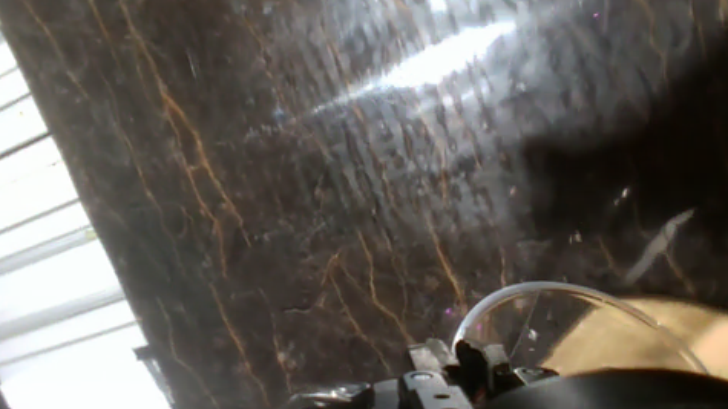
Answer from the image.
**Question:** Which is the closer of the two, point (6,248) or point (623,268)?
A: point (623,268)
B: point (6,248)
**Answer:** A

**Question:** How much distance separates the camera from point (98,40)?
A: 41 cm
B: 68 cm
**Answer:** A

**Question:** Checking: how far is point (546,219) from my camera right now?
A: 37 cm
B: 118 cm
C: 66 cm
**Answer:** A

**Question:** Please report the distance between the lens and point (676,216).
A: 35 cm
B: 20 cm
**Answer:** A

